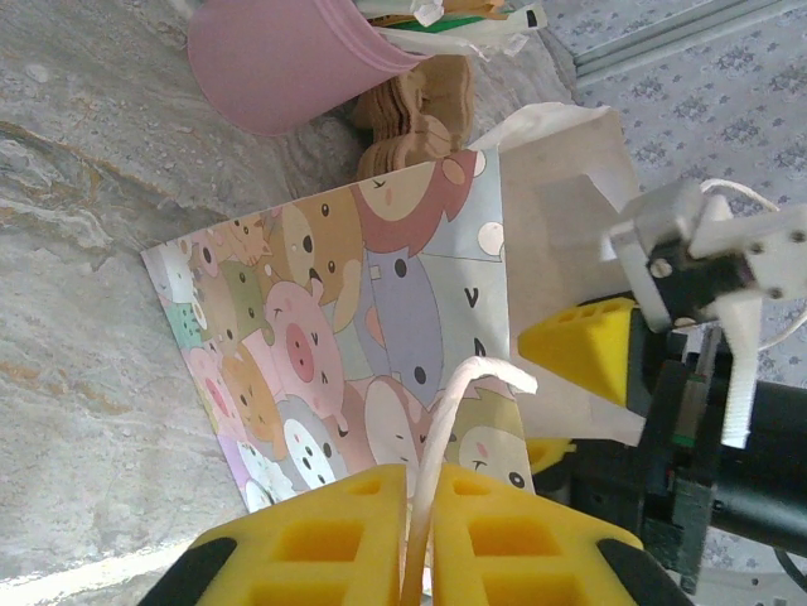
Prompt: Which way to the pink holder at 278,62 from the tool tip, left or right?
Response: Left.

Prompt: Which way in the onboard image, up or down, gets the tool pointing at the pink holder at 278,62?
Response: Up.

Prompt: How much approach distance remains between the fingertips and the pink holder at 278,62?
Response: ~0.27 m.

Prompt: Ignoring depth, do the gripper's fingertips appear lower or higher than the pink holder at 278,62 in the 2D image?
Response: Lower.

